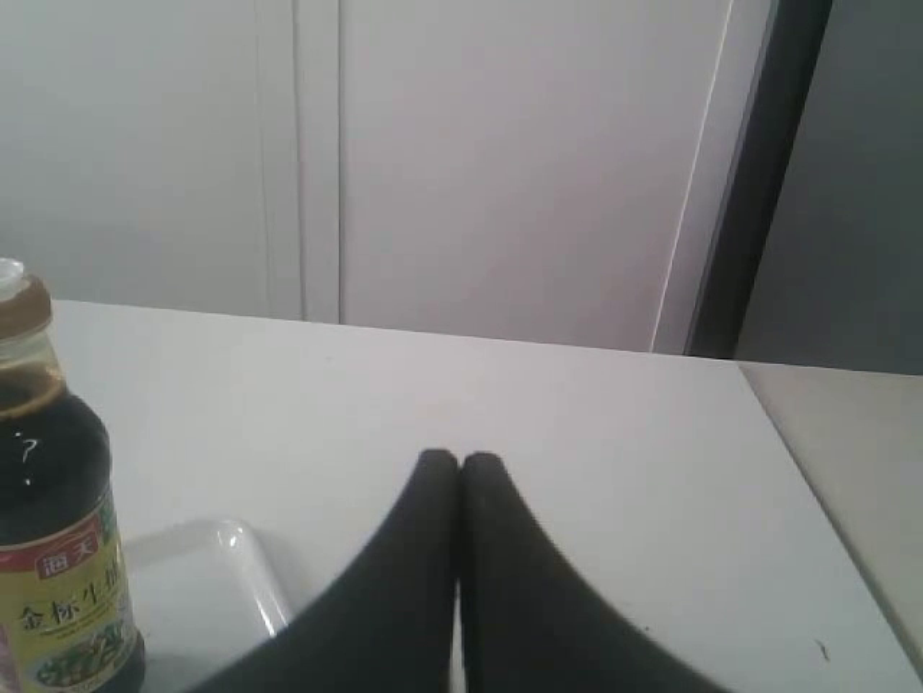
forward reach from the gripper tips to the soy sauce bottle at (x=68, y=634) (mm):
143
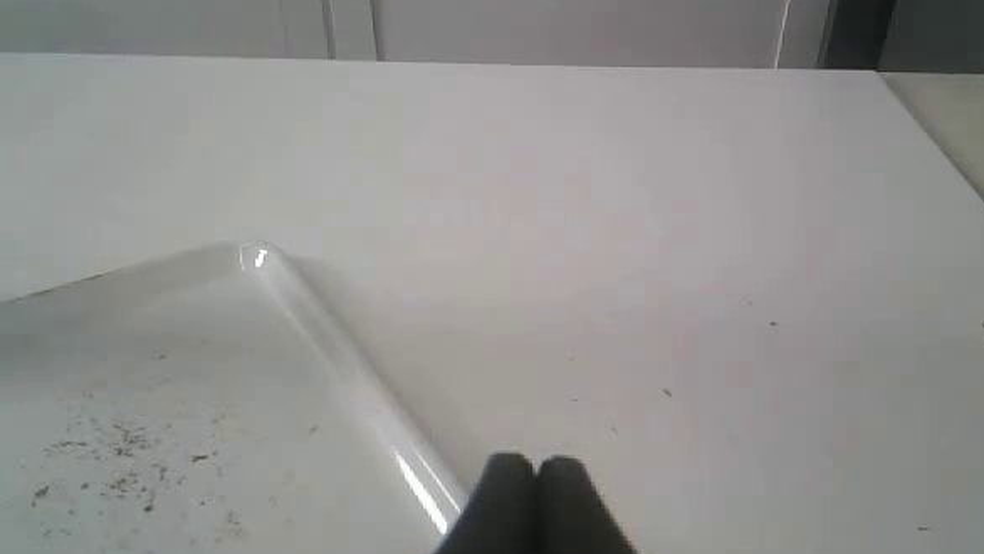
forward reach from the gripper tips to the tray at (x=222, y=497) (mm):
169
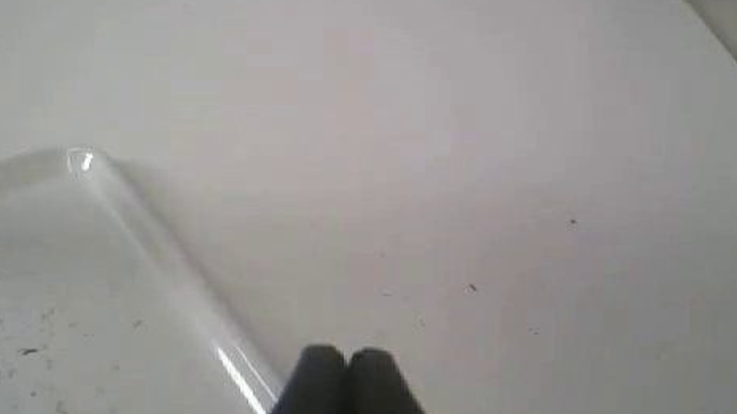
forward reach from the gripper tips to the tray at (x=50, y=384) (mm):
171
